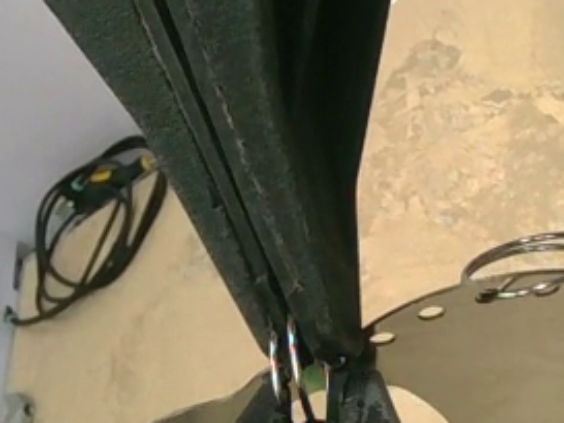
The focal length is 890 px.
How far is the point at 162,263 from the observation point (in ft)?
2.63

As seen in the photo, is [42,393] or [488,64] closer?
[488,64]

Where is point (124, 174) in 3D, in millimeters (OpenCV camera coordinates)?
(-155, -37, 916)

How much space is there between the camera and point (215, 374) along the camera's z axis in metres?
0.67

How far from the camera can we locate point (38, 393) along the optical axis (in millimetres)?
842

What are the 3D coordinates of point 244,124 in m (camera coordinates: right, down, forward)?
(-0.004, -0.011, 0.116)

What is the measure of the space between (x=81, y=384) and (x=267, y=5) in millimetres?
726

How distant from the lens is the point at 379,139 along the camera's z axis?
67.8cm

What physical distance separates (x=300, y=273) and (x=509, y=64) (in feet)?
1.75

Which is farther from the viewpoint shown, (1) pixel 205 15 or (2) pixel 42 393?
(2) pixel 42 393

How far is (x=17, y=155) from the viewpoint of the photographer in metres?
0.95

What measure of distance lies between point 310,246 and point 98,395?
2.249 feet

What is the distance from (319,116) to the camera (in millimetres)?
134

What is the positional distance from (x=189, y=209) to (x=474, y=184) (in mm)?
485

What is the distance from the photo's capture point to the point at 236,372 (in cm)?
66.0

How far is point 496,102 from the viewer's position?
610 mm

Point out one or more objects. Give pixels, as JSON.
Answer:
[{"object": "thin silver ring", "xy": [288, 360]}]
